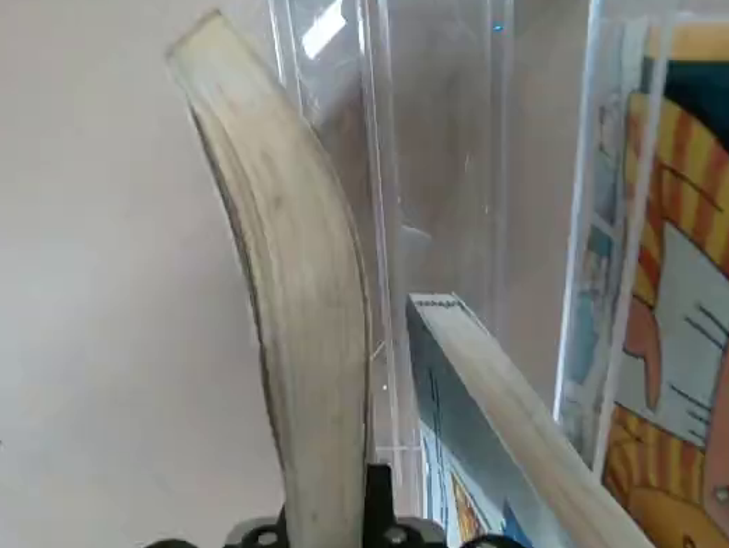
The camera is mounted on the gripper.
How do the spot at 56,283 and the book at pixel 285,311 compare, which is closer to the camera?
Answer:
The book at pixel 285,311
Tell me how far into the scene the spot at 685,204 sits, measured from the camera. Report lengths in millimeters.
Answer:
108 mm
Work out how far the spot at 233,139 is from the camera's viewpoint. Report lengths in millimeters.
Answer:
111 mm
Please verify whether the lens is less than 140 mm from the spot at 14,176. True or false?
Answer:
False
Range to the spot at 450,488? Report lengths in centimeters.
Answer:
23 cm
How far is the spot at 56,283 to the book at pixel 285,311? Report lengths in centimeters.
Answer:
30 cm
